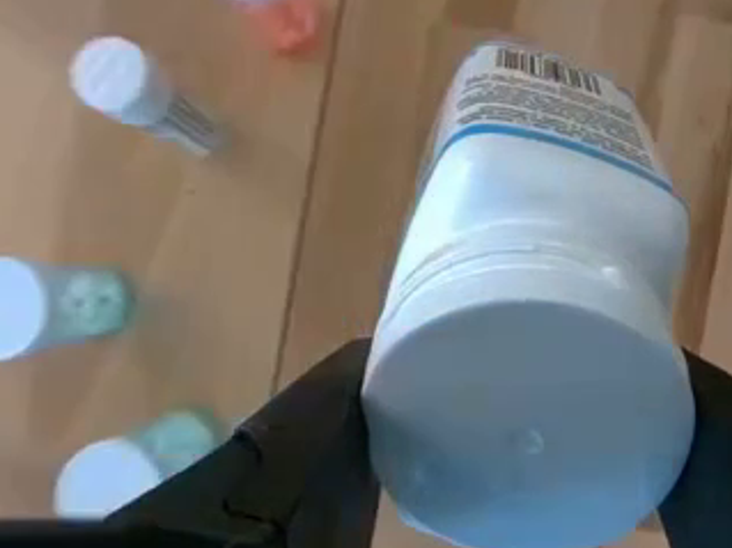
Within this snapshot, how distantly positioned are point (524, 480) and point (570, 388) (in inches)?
0.55

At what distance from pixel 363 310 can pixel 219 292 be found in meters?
0.152

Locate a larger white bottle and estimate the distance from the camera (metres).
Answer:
(526,326), 0.079 metres

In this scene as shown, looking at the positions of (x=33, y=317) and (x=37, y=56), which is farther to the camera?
(x=37, y=56)

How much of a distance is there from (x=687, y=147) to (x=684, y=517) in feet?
1.115

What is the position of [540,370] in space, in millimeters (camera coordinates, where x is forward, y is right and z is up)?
(81, 19, -11)

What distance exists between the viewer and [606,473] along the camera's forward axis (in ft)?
0.281

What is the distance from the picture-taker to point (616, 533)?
89mm

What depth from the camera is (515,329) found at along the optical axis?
3.14 inches

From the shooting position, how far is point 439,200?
104 millimetres

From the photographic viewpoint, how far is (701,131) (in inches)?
15.00

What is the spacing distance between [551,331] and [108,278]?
0.202 m

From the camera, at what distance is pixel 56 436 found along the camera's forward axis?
10.26 inches

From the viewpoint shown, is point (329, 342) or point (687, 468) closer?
point (687, 468)

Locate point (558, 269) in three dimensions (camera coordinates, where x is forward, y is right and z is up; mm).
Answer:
(82, 22, 1)

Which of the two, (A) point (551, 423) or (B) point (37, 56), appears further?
(B) point (37, 56)

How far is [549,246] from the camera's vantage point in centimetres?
8.7

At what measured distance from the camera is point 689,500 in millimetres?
84
